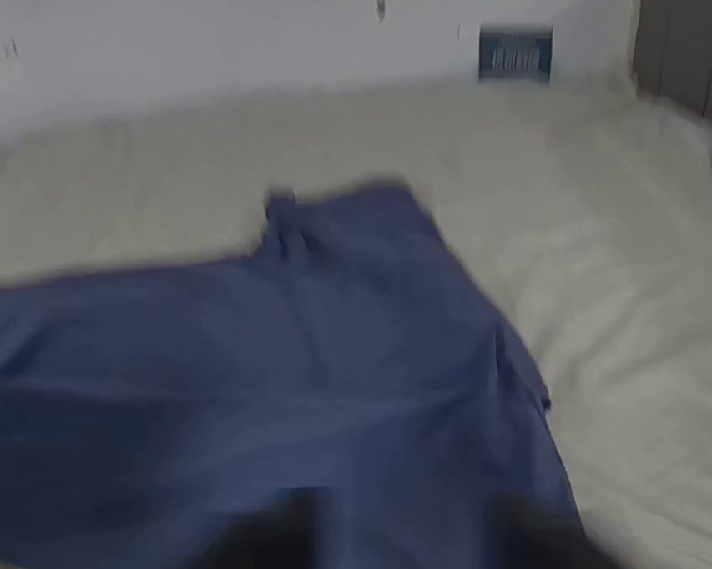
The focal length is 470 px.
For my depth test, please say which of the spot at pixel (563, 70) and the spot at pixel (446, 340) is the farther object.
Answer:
spot at pixel (563, 70)
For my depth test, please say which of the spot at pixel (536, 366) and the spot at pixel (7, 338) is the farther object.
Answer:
spot at pixel (7, 338)
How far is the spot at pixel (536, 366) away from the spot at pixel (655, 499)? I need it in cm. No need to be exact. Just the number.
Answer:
13
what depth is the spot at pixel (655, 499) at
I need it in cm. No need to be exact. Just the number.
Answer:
24
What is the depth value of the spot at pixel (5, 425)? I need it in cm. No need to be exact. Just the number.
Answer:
33
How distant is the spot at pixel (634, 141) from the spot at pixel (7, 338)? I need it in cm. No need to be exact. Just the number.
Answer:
85
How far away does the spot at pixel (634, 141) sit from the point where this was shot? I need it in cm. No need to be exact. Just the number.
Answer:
61
